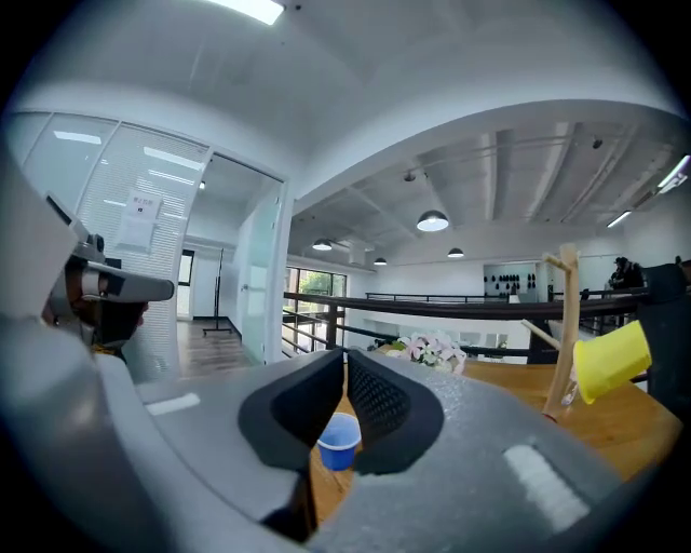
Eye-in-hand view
Tell which is farther away: the spot at x=427, y=207 or the spot at x=422, y=216. Answer: the spot at x=427, y=207
Has the spot at x=309, y=221 got more than 7.5 ft of space between it and the camera? Answer: yes
For this image, determine the depth of the spot at x=208, y=320. [feet] Answer: 11.0 ft
In this picture, how far from the camera is the spot at x=199, y=313? [feet] Answer: 10.6 ft
Please report the distance between the lens and the spot at x=257, y=157. [feet] Answer: 5.0 ft
The spot at x=420, y=218 is how far from the camera? [feet] Answer: 7.9 ft
